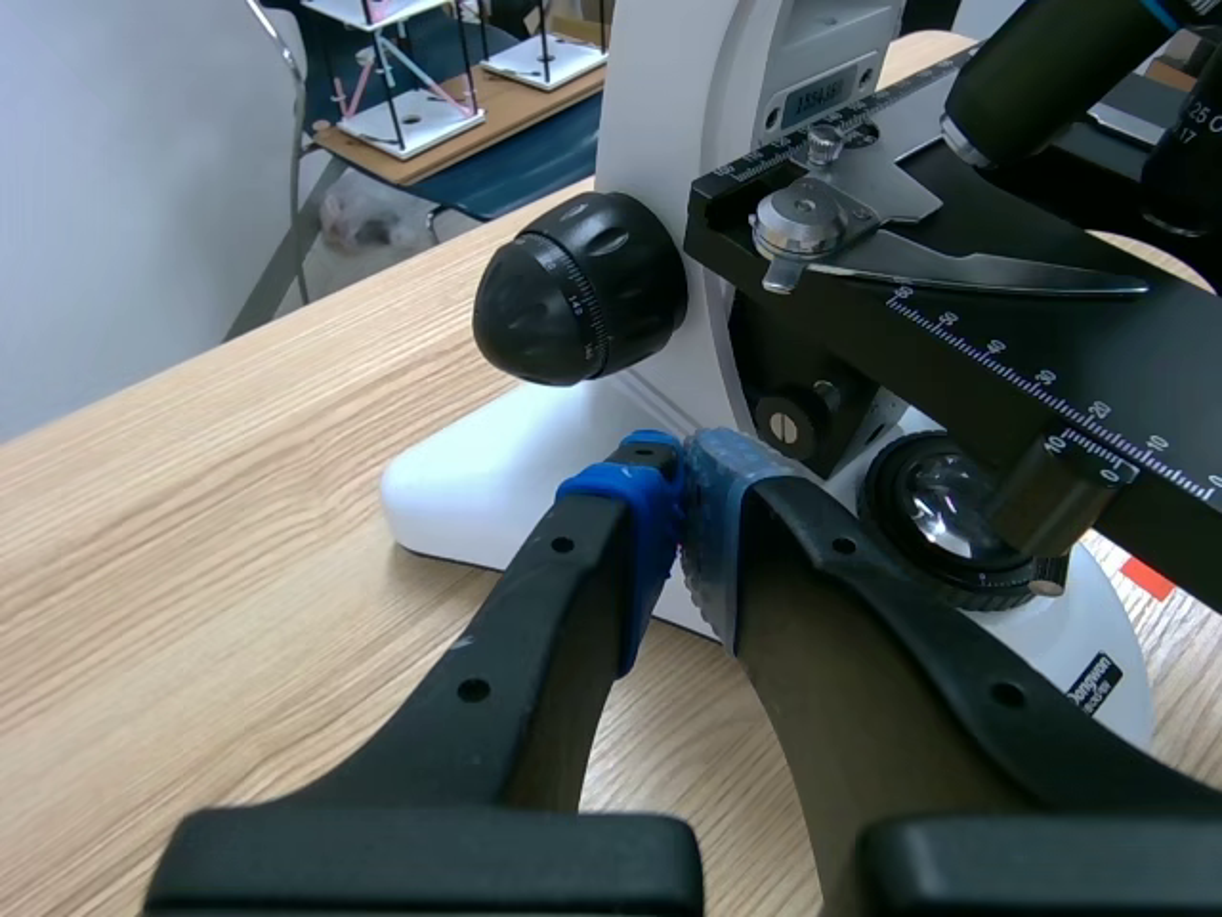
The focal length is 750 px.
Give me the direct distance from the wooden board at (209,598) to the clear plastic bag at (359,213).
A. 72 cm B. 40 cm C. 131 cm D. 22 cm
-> C. 131 cm
